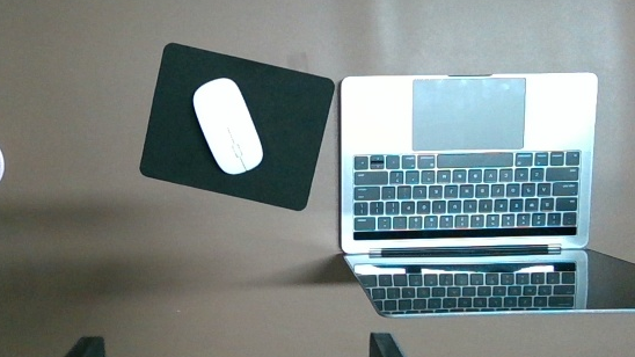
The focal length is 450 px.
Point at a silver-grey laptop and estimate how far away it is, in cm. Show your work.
Position in the image: (466, 169)
Opposite edges: (341, 196), (590, 193)
Span in pixels = √((590 − 341)² + (196 − 193)²) = 249 px
Real span ≈ 30.2 cm
Distance from the camera = focal length × real span ÷ span in pixels = 450 × 30.2 ÷ 249 = 54.6 cm
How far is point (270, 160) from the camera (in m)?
0.54
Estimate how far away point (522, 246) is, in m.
0.54
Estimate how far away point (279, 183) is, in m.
0.54
